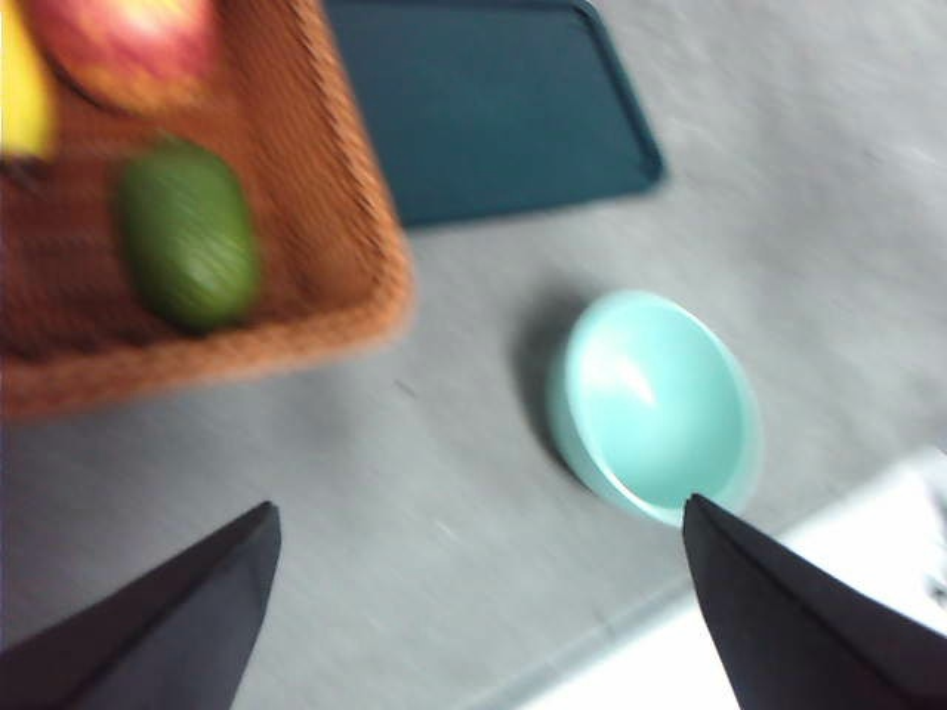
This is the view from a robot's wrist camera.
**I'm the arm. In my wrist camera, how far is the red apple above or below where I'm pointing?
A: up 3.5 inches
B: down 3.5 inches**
A

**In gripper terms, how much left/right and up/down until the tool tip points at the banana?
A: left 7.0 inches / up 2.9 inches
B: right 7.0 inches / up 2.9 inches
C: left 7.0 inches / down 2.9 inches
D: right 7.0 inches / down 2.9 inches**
A

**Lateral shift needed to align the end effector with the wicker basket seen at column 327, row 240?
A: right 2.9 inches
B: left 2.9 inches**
B

